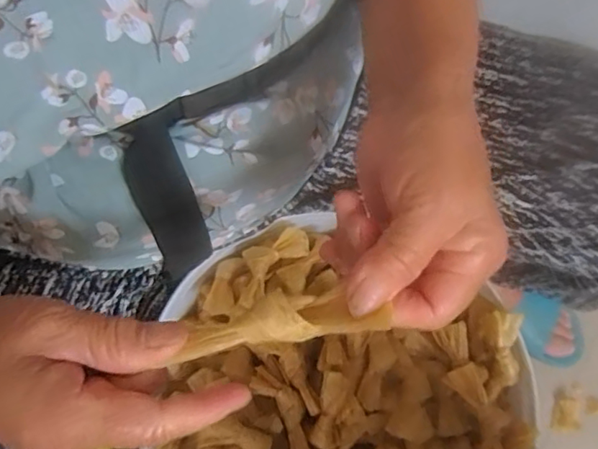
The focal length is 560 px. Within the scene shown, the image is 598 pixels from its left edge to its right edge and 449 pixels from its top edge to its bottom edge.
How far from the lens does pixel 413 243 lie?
0.232 metres

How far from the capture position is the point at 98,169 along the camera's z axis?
308mm

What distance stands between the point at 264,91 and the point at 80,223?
0.415 ft

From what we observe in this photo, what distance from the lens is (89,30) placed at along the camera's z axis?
0.238m

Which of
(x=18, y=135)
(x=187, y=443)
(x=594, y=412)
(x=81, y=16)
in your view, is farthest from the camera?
(x=594, y=412)

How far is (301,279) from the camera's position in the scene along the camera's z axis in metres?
0.440

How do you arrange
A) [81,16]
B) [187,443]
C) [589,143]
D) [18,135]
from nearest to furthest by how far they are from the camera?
[81,16] < [18,135] < [589,143] < [187,443]

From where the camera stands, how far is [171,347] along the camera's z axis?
23.3 cm

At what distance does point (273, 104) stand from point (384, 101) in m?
0.073

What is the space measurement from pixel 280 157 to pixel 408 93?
0.309ft

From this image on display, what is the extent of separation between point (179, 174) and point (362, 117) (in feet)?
0.478

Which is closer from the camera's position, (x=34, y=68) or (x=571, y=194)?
(x=34, y=68)

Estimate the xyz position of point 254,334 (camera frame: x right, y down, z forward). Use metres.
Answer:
(-0.019, 0.048, 0.242)

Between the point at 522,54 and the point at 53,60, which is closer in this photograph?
the point at 53,60

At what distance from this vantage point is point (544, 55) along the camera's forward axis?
36.0 cm

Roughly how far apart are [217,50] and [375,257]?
120 millimetres

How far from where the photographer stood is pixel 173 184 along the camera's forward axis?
31.8cm

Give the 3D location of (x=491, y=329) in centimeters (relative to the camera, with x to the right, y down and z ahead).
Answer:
(14.1, 7.6, 41.2)

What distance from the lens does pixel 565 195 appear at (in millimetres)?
348

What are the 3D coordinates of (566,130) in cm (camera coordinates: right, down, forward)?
(16.2, -5.7, 34.1)

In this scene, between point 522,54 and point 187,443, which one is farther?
point 187,443

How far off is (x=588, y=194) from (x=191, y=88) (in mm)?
243

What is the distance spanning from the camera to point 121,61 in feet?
0.822
